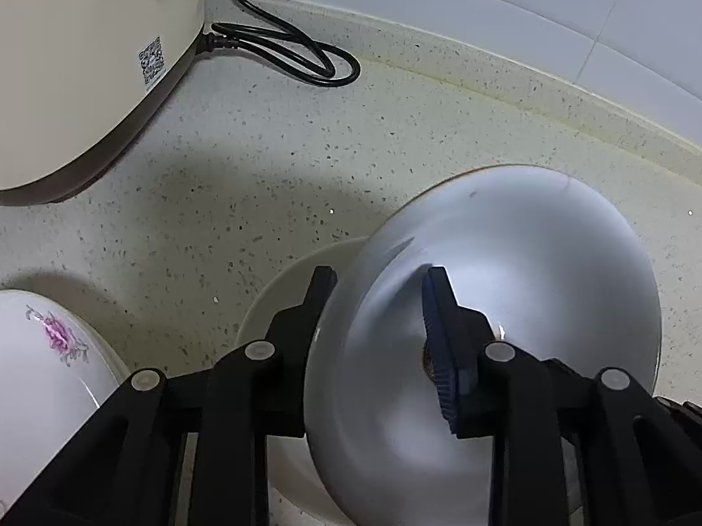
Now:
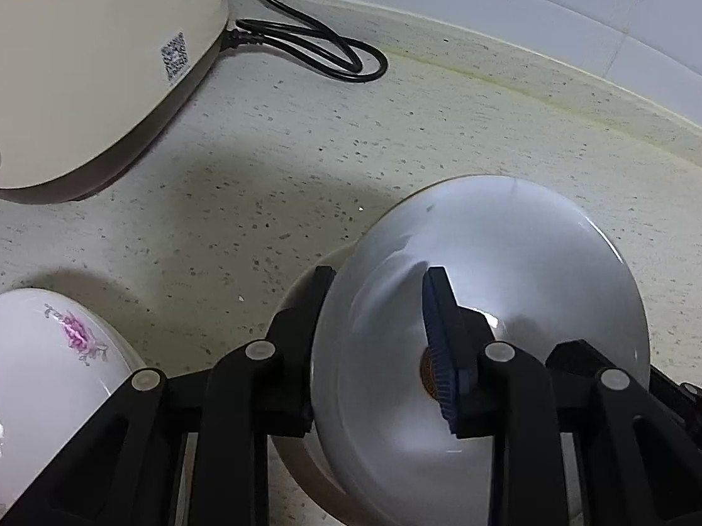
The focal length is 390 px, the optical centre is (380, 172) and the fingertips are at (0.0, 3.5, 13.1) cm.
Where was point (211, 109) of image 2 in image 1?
[186, 113]
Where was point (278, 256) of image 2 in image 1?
[251, 258]
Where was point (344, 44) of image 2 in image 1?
[317, 49]
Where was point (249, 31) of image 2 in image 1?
[224, 35]
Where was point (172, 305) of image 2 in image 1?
[149, 306]
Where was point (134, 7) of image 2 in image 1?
[114, 11]
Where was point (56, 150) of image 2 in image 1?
[37, 152]
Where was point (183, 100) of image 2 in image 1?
[159, 104]
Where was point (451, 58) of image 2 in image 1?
[423, 63]
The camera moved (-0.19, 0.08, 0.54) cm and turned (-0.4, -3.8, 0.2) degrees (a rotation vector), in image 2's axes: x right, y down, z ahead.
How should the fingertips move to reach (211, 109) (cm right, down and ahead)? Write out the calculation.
Match in image 1: (186, 113)
Lens distortion: too large to triangulate
Depth ≈ 27.3 cm
Right of the camera ≈ -12.9 cm
Down from the camera ≈ -4.8 cm
From the fingertips = (right, down, depth) − fingertips = (-12.9, -4.8, 27.3) − (0.0, 3.5, 13.1) = (-12.9, -8.3, 14.2) cm
Would the fingertips close on that exact spot? no
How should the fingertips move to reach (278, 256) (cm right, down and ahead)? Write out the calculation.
Match in image 1: (251, 258)
Lens distortion: small
With the camera's turn undone = (251, 258) rotated by (0.4, 3.8, -0.2) degrees = (280, 254)
Parallax in x = 280 − 278 = 2 px, too small to triangulate
Depth ≈ 20.4 cm
Right of the camera ≈ -5.6 cm
Down from the camera ≈ 4.5 cm
From the fingertips = (right, down, depth) − fingertips = (-5.6, 4.5, 20.4) − (0.0, 3.5, 13.1) = (-5.6, 1.0, 7.3) cm
Would the fingertips close on that exact spot? no
